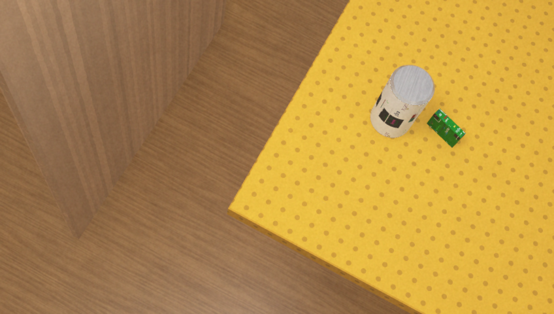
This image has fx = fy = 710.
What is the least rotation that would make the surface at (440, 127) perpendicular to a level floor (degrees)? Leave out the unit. 0
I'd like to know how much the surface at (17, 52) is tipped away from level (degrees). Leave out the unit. 90
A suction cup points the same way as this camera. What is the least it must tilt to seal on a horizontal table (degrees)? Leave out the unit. 24
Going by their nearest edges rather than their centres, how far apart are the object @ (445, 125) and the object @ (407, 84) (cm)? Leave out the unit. 3
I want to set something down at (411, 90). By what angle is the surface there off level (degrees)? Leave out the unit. 0
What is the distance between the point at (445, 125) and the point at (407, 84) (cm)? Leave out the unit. 12
